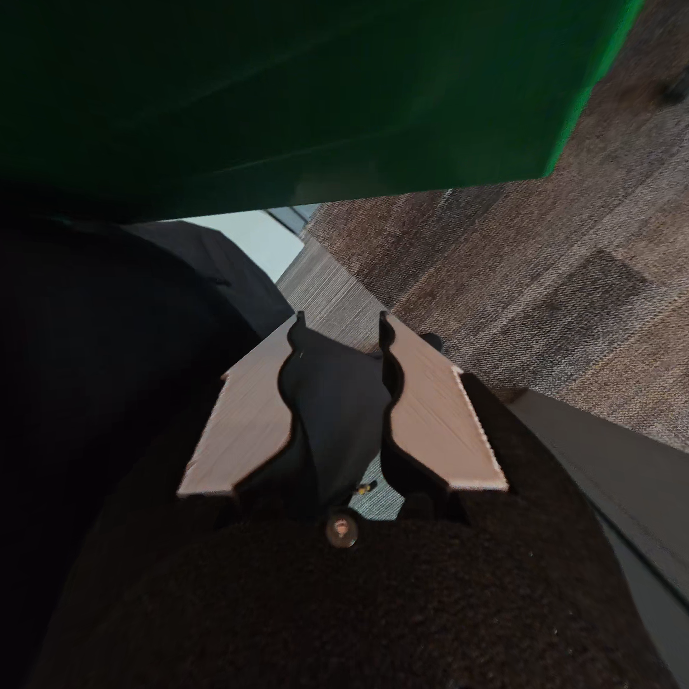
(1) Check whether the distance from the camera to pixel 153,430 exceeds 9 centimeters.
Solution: Yes
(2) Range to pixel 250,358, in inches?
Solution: 4.0 inches
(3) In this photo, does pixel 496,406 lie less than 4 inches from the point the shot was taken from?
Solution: Yes
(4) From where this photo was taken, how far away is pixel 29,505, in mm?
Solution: 86 millimeters
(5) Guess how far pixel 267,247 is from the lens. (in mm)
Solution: 960 millimeters
